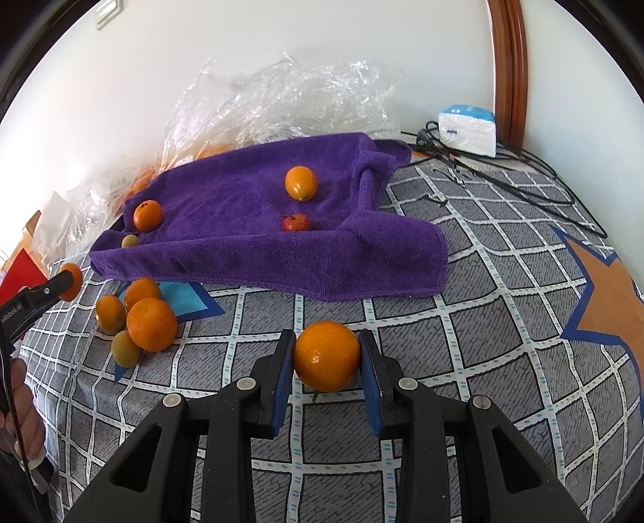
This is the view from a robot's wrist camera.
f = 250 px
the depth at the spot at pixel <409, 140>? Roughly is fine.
about 34 centimetres
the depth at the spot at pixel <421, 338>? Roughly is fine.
about 12 centimetres
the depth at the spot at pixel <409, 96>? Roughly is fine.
about 36 centimetres
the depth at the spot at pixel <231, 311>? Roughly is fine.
about 16 centimetres
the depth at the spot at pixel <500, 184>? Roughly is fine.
about 22 centimetres
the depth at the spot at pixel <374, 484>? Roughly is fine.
about 8 centimetres
